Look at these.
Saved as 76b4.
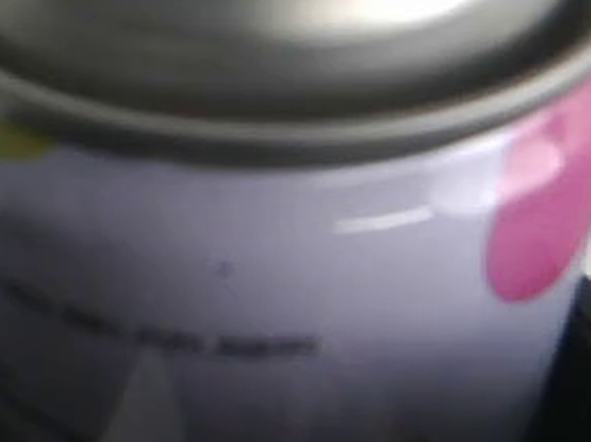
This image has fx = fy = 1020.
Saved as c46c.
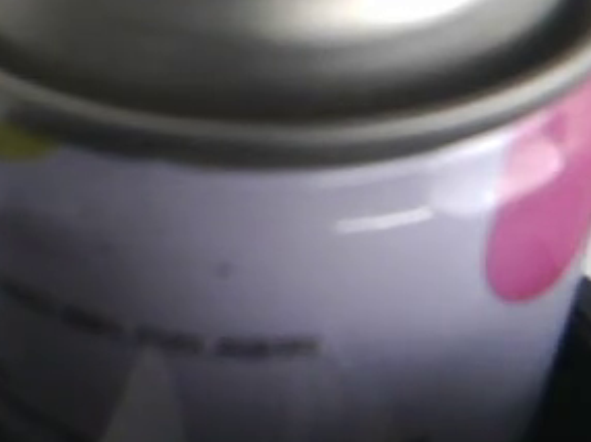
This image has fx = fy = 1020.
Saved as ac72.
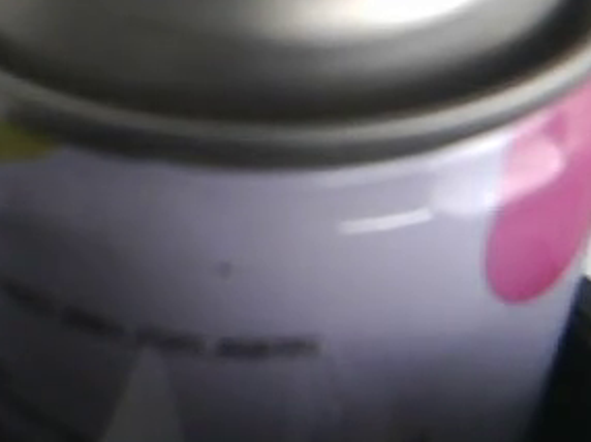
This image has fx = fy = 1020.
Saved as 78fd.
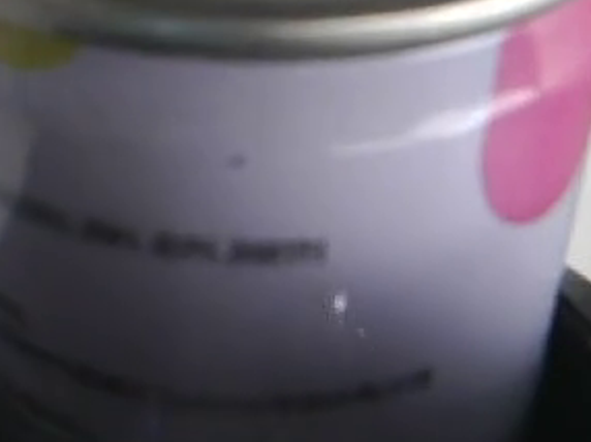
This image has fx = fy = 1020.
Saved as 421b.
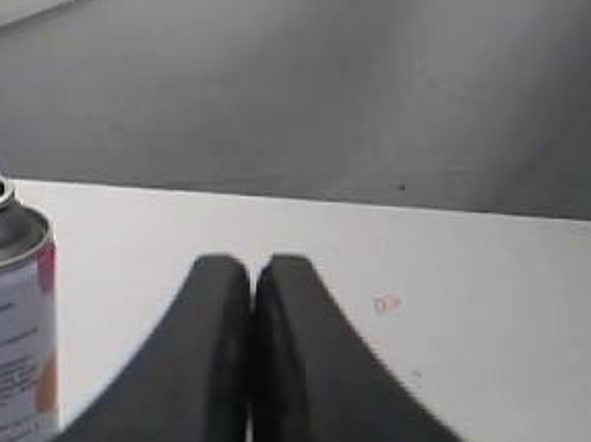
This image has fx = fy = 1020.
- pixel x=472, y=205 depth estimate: 104 cm.
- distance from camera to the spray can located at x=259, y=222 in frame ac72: 7 cm.
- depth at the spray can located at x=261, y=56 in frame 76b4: 7 cm.
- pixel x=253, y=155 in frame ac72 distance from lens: 6 cm.
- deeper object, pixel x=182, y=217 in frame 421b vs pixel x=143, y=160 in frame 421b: Pixel x=143, y=160 in frame 421b.
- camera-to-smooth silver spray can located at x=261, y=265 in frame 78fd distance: 7 cm.
